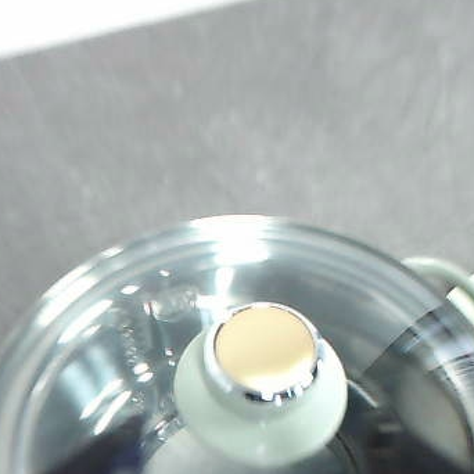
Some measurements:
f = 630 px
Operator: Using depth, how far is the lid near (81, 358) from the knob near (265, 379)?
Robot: 5.1 in
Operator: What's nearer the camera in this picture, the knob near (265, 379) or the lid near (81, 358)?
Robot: The knob
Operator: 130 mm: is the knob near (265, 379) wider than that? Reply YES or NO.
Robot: NO
